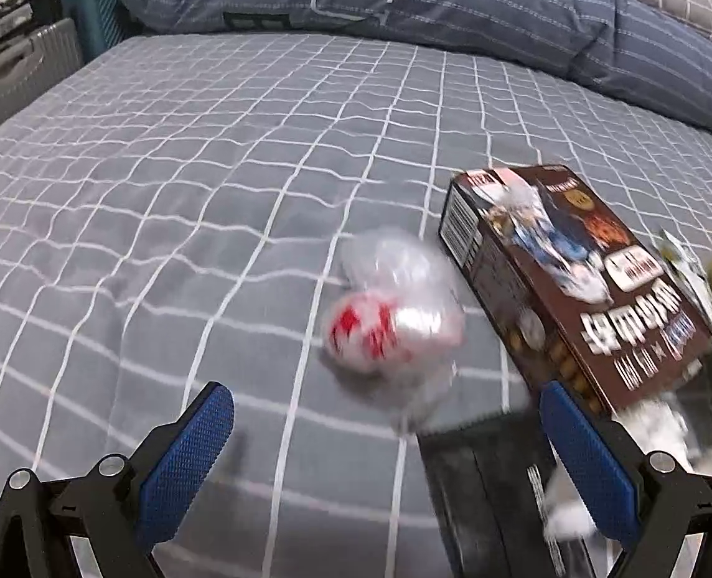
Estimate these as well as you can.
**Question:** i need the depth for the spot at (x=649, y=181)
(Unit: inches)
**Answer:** approximately 12.6 in

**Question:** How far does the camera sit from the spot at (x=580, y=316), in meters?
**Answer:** approximately 0.141 m

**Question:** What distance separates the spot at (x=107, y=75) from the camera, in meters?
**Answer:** approximately 0.501 m

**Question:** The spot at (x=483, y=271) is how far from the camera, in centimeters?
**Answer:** approximately 18.9 cm

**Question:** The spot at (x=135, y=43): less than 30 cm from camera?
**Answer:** no

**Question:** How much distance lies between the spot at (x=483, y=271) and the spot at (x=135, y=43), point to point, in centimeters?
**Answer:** approximately 91.8 cm

